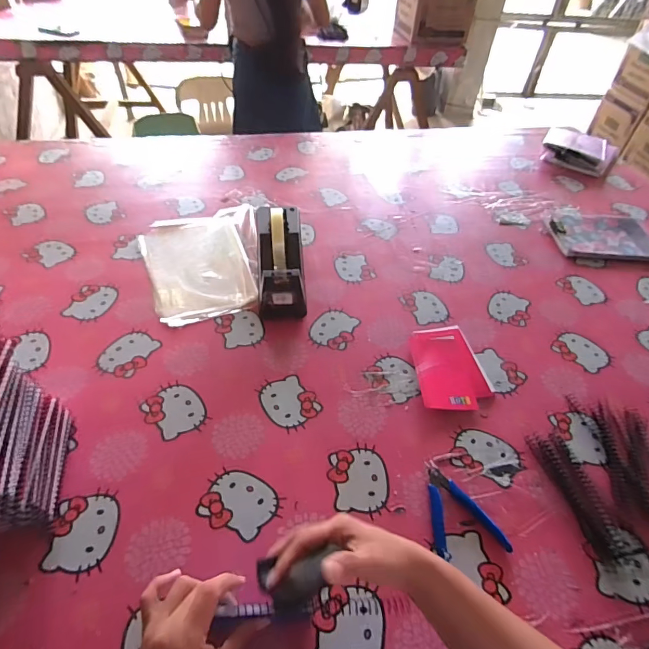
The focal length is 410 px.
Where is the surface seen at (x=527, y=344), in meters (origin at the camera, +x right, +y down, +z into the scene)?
(0.335, 0.032, 0.673)

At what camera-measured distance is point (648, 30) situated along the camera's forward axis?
1829 millimetres

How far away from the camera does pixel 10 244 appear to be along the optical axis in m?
0.773

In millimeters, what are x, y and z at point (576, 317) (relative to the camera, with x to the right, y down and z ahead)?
(445, -12, 720)

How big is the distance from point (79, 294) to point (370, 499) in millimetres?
574

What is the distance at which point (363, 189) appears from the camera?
3.175ft

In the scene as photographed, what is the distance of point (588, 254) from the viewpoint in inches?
32.94

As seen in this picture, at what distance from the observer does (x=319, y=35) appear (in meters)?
1.860

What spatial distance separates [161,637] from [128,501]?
19.8 centimetres

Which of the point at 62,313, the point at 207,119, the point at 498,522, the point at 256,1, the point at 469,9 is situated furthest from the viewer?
the point at 207,119

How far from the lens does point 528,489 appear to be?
515 millimetres

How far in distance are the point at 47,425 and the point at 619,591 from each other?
669mm

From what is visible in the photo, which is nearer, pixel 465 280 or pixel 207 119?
pixel 465 280

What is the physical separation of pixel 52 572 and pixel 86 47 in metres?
1.993

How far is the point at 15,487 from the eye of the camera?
406 mm

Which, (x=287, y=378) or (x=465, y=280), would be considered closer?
(x=287, y=378)

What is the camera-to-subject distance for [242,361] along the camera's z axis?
62.6cm

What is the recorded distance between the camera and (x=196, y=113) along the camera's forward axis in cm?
233.6

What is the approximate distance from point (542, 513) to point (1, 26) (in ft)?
8.921

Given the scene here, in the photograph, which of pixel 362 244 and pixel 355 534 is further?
pixel 362 244

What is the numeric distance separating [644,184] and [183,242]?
1.166 m

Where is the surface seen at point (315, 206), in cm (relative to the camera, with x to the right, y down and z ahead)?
(-1.9, -26.4, 91.5)

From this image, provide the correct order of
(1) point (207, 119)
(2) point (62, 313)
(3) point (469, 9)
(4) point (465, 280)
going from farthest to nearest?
(1) point (207, 119) > (3) point (469, 9) > (4) point (465, 280) > (2) point (62, 313)
